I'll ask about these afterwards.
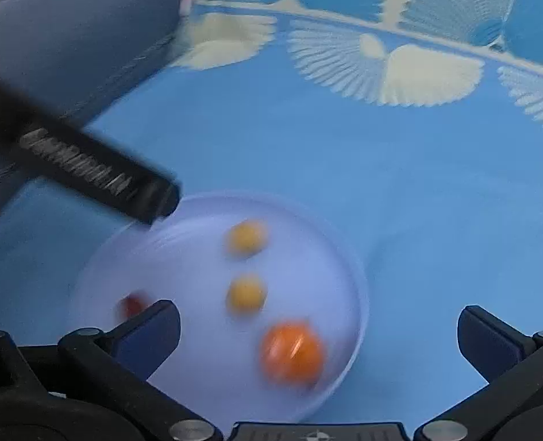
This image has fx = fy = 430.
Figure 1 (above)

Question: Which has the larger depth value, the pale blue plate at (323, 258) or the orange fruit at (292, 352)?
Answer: the pale blue plate

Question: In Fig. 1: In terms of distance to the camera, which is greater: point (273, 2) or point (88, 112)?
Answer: point (273, 2)

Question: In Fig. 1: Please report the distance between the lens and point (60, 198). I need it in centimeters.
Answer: approximately 38.4 cm

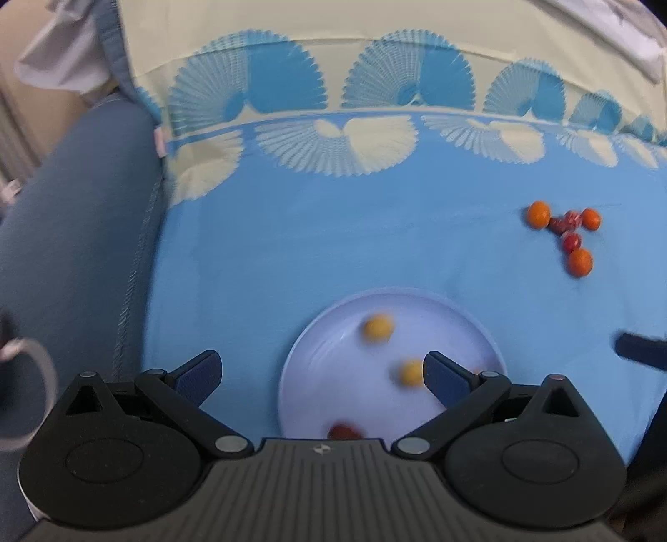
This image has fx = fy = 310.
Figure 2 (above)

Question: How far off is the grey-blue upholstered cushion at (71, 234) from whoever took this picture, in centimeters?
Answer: approximately 22.5 cm

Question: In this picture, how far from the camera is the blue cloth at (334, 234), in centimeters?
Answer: approximately 37.6 cm

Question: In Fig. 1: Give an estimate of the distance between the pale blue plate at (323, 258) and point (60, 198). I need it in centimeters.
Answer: approximately 25.9 cm

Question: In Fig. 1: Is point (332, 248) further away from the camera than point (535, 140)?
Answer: nope

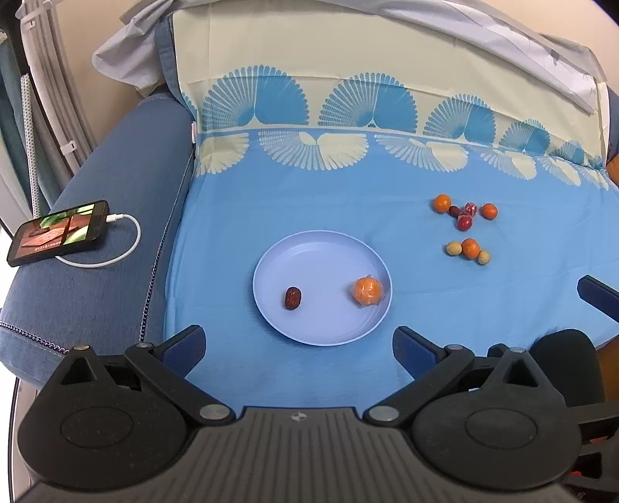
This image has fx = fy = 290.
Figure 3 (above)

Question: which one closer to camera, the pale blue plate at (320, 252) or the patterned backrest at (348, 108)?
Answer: the pale blue plate

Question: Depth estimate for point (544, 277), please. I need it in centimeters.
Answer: approximately 43.1 cm

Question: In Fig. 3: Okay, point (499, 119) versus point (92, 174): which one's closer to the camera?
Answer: point (92, 174)

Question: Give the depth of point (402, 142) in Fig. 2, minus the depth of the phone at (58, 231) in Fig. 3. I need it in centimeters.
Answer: 20.8 cm

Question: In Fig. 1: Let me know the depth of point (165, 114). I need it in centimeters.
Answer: approximately 48.6 cm

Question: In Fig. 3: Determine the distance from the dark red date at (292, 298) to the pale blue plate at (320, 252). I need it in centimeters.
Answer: approximately 10.4 cm

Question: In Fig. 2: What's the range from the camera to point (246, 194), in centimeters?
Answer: approximately 42.8 cm

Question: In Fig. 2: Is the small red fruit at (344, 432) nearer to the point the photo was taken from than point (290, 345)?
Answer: yep

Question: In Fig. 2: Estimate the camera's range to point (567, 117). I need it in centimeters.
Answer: approximately 52.7 cm

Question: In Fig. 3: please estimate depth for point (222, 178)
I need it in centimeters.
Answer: approximately 61.1 cm

